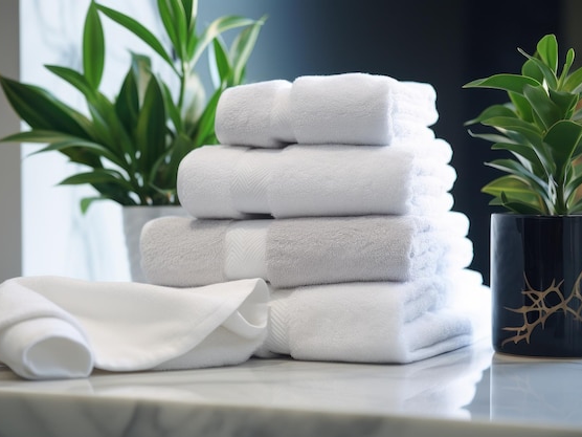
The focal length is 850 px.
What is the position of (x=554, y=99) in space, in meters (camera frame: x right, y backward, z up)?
(0.28, -0.90, 0.13)

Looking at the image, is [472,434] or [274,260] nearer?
[472,434]

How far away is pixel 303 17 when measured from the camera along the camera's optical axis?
67.0 inches

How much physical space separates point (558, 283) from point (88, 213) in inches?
47.8

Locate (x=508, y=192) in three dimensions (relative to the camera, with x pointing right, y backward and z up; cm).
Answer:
(26, -103, 3)

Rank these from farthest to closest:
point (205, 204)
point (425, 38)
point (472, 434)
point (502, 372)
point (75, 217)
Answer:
point (75, 217)
point (425, 38)
point (205, 204)
point (502, 372)
point (472, 434)

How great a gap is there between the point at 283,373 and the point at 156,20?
1.41 meters

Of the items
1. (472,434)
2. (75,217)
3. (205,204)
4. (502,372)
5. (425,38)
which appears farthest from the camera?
(75,217)

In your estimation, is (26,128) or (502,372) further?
(26,128)

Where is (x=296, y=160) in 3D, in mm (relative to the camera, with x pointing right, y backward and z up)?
(6, -930, 63)

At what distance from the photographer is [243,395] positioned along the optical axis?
2.25ft

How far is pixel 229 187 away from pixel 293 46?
838mm

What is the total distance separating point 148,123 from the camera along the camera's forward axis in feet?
5.02

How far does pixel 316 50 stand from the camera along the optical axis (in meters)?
1.68

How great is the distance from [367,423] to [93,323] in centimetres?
34

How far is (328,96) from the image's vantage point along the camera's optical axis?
3.02 feet

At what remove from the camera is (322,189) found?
2.99 feet

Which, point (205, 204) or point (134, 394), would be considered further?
point (205, 204)

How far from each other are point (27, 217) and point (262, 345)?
96 cm

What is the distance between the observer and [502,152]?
1.53 meters

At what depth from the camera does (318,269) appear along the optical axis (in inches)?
35.7

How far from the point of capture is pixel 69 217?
5.98 ft

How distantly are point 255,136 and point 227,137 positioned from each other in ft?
0.13
